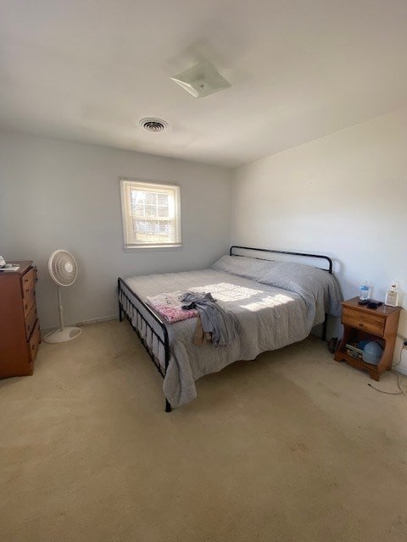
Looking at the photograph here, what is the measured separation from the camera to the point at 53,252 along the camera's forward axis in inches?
117

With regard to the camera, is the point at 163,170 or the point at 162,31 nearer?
the point at 162,31

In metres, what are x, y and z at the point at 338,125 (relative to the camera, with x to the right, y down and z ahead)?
(1.50, -1.62, 2.64)

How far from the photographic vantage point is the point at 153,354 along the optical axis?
2166 millimetres

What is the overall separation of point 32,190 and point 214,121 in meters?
2.39

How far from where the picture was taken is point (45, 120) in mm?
2516

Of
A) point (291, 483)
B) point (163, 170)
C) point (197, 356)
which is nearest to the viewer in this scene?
point (291, 483)

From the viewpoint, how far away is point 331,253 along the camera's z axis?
2.98 m

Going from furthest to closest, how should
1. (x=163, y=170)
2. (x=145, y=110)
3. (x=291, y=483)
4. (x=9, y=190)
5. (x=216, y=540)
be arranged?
(x=163, y=170) → (x=9, y=190) → (x=145, y=110) → (x=291, y=483) → (x=216, y=540)

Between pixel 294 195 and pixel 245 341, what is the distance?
2.28 m

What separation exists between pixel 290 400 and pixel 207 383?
2.41 ft

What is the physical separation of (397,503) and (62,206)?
4.06m

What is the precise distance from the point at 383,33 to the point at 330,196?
167 centimetres

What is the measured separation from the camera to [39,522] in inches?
46.2

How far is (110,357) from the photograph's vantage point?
266cm

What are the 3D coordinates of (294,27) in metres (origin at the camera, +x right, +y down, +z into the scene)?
(0.53, -1.42, 1.39)

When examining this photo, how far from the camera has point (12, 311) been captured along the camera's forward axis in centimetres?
221

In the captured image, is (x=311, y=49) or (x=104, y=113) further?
(x=104, y=113)

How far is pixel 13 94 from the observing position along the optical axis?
2.04 m

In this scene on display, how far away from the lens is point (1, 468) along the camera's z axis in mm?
1432

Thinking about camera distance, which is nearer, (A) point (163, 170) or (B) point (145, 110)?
(B) point (145, 110)

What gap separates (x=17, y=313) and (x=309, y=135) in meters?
3.75

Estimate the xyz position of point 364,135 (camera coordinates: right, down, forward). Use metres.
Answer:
(1.73, -1.47, 2.56)
